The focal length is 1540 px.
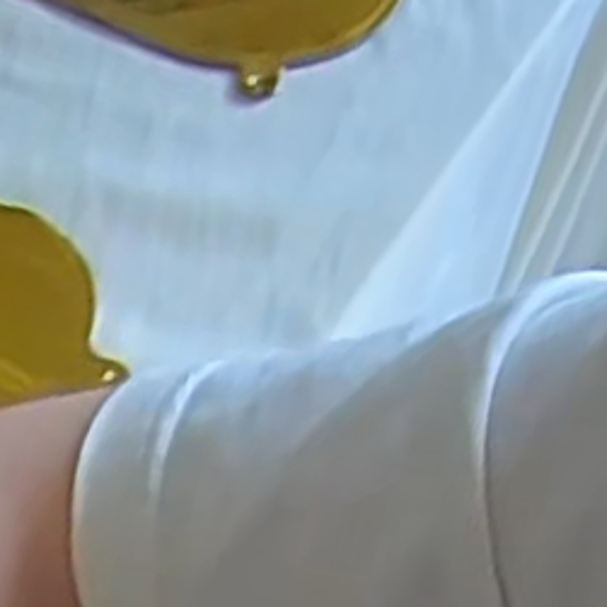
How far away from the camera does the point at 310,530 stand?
0.306 meters

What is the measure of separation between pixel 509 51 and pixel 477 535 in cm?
31.2

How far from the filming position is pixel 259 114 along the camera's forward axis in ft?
1.749

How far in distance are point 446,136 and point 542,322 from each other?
9.58 inches

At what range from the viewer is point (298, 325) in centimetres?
48.3

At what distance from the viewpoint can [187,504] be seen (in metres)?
0.321

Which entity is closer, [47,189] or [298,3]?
[47,189]

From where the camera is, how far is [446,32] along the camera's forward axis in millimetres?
569

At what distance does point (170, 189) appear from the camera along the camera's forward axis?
514 millimetres

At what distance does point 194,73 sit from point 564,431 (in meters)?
0.293

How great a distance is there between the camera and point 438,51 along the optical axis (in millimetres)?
563

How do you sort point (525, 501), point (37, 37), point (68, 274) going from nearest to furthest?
point (525, 501) < point (68, 274) < point (37, 37)

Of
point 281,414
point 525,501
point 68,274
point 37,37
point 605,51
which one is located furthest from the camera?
point 605,51

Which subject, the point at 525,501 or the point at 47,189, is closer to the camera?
the point at 525,501

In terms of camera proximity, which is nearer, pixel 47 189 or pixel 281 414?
pixel 281 414

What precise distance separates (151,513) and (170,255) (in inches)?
7.57

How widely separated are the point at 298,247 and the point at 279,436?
18.4cm

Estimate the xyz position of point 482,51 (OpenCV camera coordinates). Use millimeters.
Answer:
(65, -92, 569)

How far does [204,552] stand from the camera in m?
0.313

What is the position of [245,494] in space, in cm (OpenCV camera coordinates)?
(-1.2, 3.9, 31.7)

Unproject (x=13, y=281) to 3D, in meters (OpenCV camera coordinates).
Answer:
(-0.093, -0.007, 0.489)

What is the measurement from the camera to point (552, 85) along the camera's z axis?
2.014ft

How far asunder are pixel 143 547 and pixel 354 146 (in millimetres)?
232
